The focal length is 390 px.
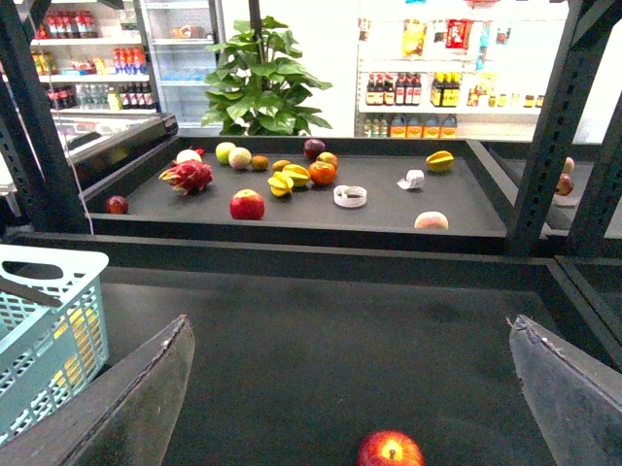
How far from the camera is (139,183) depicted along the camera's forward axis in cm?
129.2

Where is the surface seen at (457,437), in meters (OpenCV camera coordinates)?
(0.200, 0.274, 0.526)

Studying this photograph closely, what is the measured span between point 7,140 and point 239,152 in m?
0.71

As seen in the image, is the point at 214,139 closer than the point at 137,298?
No

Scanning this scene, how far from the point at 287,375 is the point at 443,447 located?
9.81 inches

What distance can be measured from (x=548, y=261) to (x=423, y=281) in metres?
0.25

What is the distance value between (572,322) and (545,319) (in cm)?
5.9

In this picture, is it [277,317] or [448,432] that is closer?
[448,432]

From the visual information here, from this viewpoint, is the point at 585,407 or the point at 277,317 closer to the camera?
the point at 585,407

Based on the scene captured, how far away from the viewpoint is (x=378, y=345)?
0.67 metres

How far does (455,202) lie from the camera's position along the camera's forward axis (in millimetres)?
1160

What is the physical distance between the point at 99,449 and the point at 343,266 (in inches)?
29.90

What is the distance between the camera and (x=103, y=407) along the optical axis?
68mm

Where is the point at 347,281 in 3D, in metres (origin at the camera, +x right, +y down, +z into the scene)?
(0.077, 0.093, 0.829)

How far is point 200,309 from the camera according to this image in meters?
0.76

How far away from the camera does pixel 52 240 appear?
887mm

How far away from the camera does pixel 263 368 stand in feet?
2.08

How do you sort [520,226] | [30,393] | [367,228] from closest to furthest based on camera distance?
1. [30,393]
2. [520,226]
3. [367,228]

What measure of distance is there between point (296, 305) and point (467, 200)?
69.3 centimetres

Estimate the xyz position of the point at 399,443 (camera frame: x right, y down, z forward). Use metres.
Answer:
(0.104, 0.241, 0.451)

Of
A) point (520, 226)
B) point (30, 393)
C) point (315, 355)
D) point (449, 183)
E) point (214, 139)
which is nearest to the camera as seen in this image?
point (30, 393)

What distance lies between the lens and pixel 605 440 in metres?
0.07

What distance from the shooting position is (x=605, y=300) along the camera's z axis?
761 millimetres
